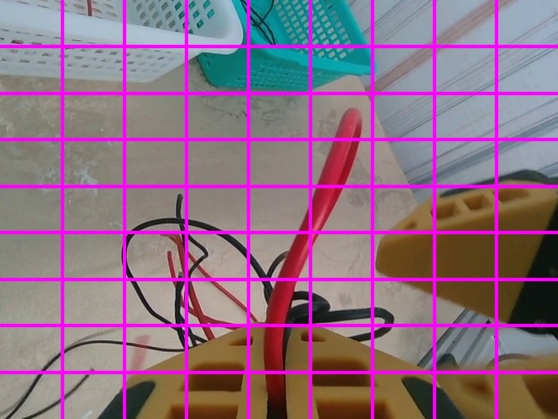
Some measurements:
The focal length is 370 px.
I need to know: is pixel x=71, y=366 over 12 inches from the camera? no
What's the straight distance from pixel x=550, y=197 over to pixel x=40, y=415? 11.0 inches
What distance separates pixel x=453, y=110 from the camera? 27.2 inches
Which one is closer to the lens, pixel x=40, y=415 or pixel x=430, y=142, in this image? pixel x=40, y=415
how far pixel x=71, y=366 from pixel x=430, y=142 27.6 inches
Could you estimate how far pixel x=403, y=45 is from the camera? 28.8 inches
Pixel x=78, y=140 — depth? 11.4 inches
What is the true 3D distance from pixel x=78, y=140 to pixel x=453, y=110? 25.7 inches
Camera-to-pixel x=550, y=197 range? 4.9 inches
